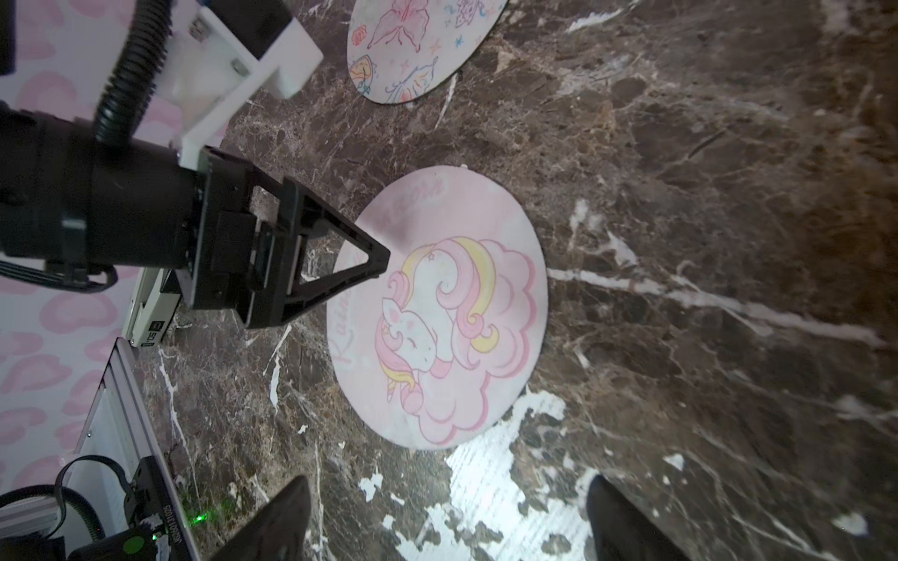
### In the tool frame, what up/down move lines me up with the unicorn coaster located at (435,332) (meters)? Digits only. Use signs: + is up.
-0.035

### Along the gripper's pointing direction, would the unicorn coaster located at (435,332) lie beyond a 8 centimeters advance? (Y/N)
Y

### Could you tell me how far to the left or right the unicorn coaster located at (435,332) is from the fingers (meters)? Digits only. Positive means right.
-0.012

